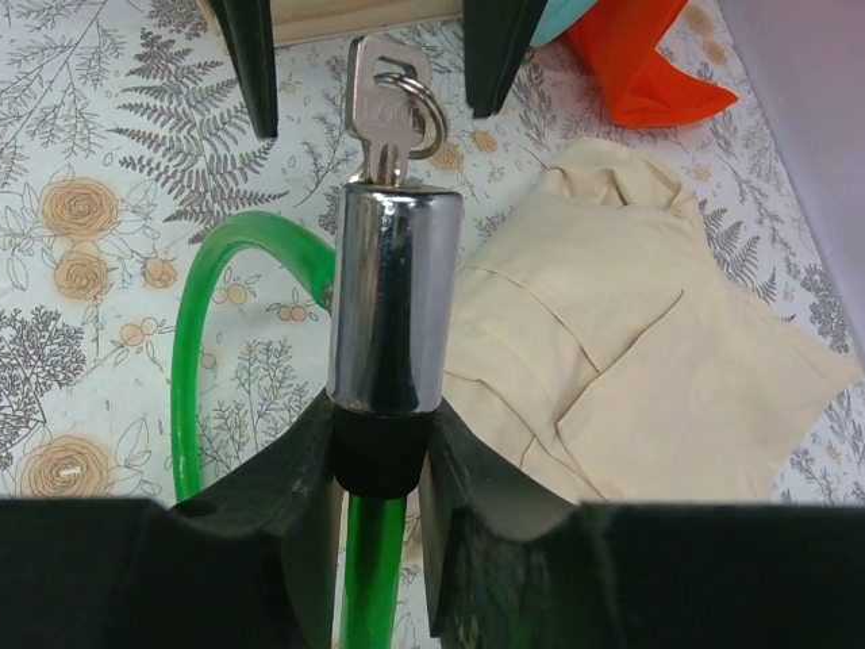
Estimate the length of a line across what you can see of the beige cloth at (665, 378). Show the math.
Real size ≈ 23.5 cm
Endpoints: (494, 236), (776, 470)
Size in pixels = √((776 − 494)² + (470 − 236)²) = 366 px
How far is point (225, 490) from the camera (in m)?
0.083
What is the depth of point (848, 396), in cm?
46.7
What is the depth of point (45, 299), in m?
0.304
